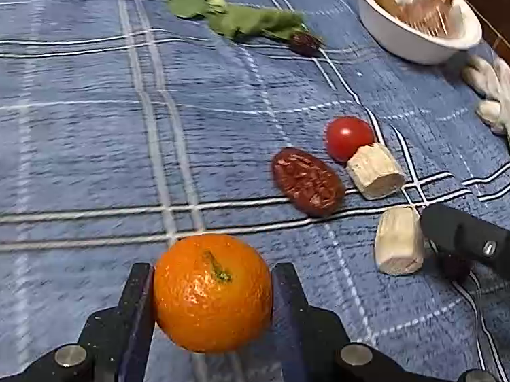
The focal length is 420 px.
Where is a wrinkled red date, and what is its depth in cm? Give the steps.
Pixel: (304, 179)
Edge pixels: (278, 152), (335, 209)
Size in pixels = √((335 - 278)² + (209 - 152)²) = 81 px
Physical size ≈ 4.4 cm
Depth = focal length · physical size / size in pixels = 420 · 4.4 / 81 = 22.8 cm
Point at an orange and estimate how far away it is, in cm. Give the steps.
Pixel: (213, 286)
Edge pixels: (154, 292), (271, 292)
Size in pixels = 271 - 154 = 117 px
Physical size ≈ 3.2 cm
Depth = focal length · physical size / size in pixels = 420 · 3.2 / 117 = 11.5 cm
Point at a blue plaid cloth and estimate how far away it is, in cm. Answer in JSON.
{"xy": [85, 127], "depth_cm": 23.0}
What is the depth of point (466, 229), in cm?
15.4
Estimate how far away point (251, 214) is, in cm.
21.8
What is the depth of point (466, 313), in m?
0.199
